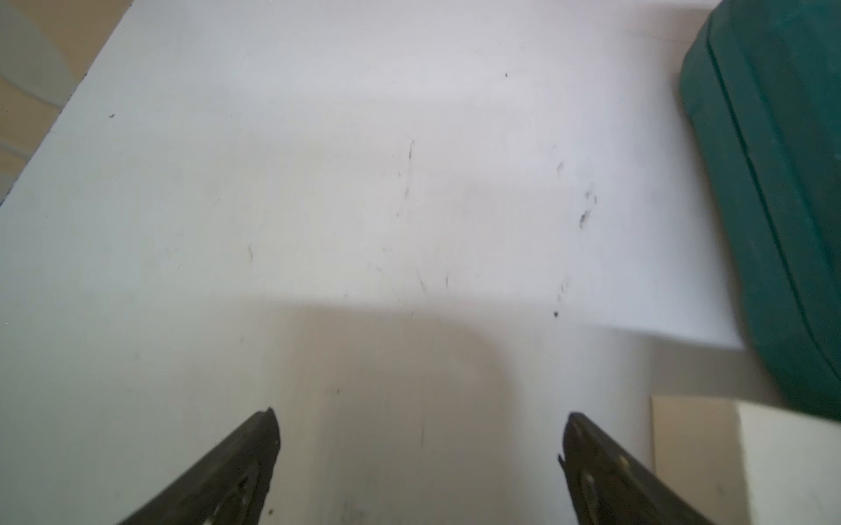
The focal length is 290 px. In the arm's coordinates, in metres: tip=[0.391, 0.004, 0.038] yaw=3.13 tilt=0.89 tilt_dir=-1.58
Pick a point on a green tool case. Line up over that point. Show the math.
Green tool case: at (760, 75)
Spot straight below the gripper: (418, 420)
Gap right in the picture ≈ 0.144 m
Gap up in the picture ≈ 0.124 m
Picture right, in the arm's axes = (cos(yaw), sin(yaw)) = (cos(3.13), sin(3.13)) = (-1.000, 0.012)
Picture up, in the arm's axes = (-sin(yaw), cos(yaw)) = (-0.012, -1.000)
Move = gap right × picture right + gap up × picture up = 0.144 × (-1.000, 0.012) + 0.124 × (-0.012, -1.000) = (-0.145, -0.122) m
New position = tip + move = (0.391, 0.004) + (-0.145, -0.122) = (0.246, -0.118) m
Distance to move = √((-0.145)² + (-0.122)²) = 0.189 m
Lined up to begin with (within 0.02 m)? 0.189 ≥ 0.02, so no
